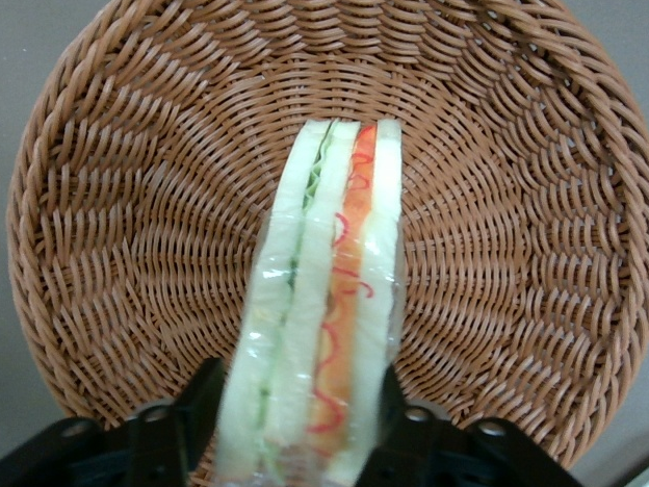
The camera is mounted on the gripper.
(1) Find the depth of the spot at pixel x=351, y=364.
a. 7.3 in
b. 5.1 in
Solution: b
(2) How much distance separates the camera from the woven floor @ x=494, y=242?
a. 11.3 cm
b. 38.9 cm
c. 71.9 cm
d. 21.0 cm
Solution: d
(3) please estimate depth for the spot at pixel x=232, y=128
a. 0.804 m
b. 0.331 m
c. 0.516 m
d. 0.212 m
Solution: d
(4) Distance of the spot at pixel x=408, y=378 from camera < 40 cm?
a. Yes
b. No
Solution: a
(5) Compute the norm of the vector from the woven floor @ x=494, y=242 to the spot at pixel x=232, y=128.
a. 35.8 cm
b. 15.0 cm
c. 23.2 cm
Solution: b
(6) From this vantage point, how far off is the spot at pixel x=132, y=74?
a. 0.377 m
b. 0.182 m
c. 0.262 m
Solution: b
